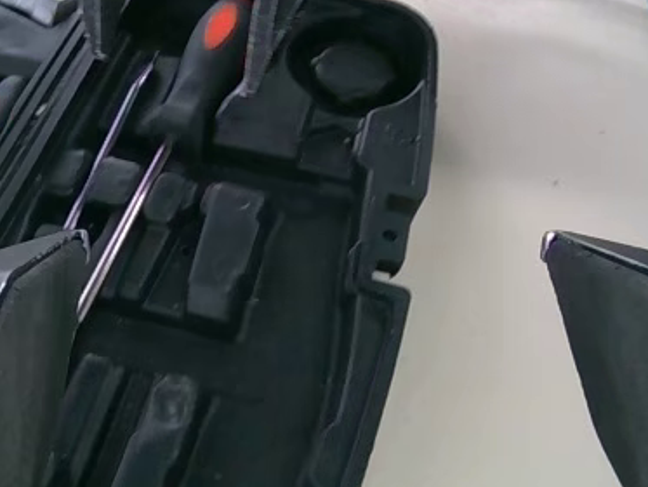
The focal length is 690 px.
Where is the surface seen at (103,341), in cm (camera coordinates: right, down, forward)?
(-7.3, 3.2, 22.1)

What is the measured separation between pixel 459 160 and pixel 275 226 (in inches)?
3.37

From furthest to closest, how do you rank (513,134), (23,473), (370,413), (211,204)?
(513,134), (211,204), (370,413), (23,473)

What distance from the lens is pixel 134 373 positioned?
0.21m

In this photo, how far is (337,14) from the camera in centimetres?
30.0

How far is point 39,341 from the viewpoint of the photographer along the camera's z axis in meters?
0.08

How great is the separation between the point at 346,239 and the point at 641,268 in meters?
0.17

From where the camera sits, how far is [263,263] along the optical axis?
0.24 metres

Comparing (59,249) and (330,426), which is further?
(330,426)

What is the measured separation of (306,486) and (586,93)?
21.5 cm

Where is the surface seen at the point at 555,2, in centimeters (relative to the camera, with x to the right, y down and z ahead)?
(11.3, -11.8, 34.2)

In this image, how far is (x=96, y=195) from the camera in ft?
0.80

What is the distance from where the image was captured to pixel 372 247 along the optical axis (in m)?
0.23

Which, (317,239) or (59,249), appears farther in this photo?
(317,239)

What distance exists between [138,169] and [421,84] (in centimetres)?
11.6

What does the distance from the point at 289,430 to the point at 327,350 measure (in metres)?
0.03

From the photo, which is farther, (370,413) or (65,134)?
(65,134)

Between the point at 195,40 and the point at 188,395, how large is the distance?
0.15m

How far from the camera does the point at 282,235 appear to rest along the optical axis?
0.821 ft

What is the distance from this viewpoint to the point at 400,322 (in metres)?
0.21

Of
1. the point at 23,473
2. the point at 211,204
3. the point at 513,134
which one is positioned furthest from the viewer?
the point at 513,134

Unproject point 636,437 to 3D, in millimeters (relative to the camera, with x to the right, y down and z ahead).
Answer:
(36, 23, 83)

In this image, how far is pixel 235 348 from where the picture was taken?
0.23 metres
